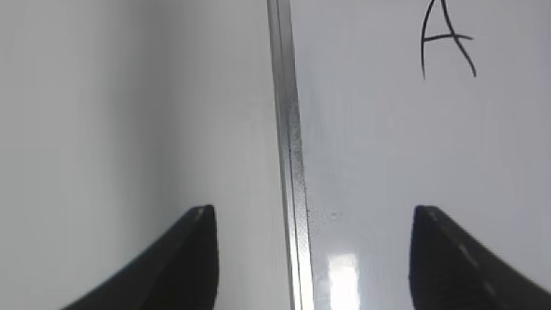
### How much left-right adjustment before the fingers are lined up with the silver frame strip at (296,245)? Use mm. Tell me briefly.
From here, 5 mm to the left.

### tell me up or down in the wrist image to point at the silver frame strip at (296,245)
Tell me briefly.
Shift down.

